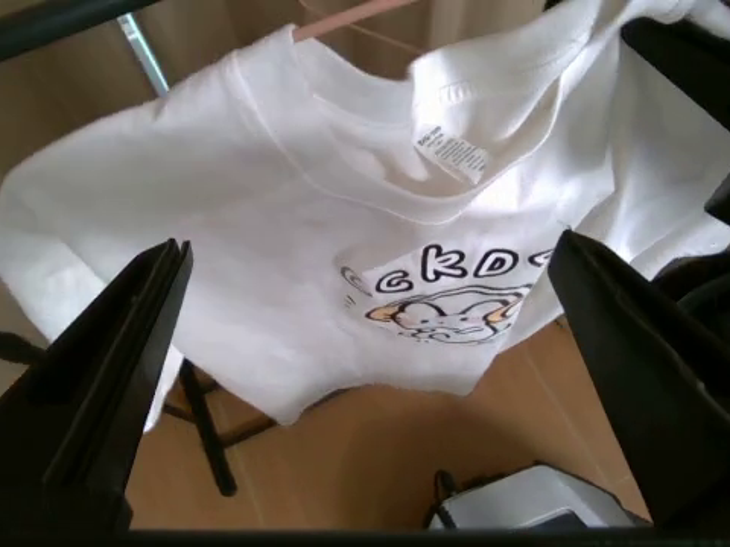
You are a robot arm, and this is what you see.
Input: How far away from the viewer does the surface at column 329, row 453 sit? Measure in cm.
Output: ~128.8 centimetres
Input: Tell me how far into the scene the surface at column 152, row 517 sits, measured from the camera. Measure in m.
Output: ~1.234 metres
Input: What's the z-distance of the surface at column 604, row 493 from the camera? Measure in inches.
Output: ~40.3 inches
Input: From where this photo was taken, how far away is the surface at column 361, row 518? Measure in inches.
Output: ~47.7 inches
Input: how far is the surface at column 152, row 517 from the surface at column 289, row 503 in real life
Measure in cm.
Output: ~35.8 centimetres
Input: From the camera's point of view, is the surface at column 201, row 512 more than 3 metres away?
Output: no
